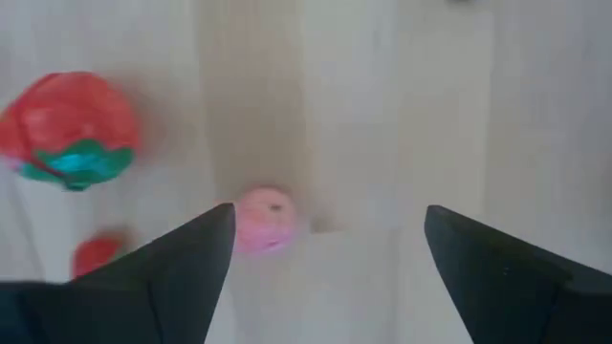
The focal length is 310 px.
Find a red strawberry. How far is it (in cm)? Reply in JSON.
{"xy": [67, 129], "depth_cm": 11.2}
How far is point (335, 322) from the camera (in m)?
0.180
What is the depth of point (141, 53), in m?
0.142
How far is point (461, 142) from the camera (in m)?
0.160
